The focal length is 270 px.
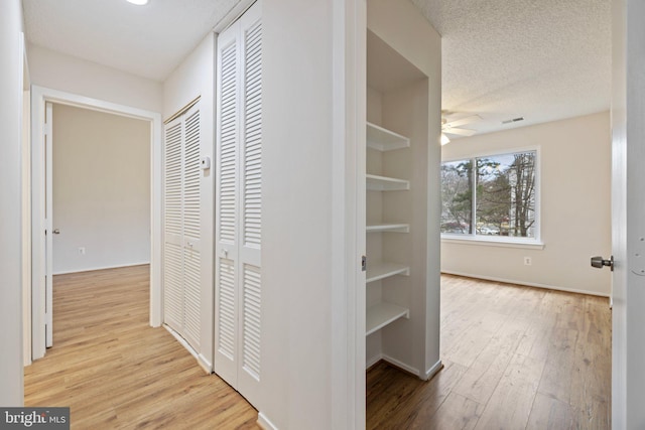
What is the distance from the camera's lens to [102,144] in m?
5.23

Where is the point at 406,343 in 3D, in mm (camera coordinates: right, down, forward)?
(636, 975, 2061)

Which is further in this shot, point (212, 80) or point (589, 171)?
point (589, 171)

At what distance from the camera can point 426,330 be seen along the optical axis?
1959mm

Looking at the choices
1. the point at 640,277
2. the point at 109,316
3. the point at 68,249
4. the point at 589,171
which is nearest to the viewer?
the point at 640,277

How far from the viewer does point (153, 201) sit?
277cm

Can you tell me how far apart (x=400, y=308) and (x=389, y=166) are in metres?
1.10

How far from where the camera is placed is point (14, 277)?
1.27 meters

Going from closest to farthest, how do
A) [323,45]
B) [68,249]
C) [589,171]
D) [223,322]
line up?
[323,45]
[223,322]
[589,171]
[68,249]

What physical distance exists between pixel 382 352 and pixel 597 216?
3860mm

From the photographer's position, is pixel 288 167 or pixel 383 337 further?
pixel 383 337

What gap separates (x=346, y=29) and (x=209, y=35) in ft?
4.98

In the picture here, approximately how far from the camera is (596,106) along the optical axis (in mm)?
3557

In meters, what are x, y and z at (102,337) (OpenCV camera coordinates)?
(-2.04, 1.14, 2.53)

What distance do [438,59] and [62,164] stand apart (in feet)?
20.2

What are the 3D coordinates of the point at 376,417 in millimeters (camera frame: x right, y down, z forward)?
(318, 1195, 1608)

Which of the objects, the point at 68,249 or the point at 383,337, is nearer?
the point at 383,337

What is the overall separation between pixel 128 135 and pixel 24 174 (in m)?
4.04

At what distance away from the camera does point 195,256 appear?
2.31 meters

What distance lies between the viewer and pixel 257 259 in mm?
1641

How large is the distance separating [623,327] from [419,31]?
2.00m

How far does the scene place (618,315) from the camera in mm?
775

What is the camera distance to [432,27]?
6.78 ft
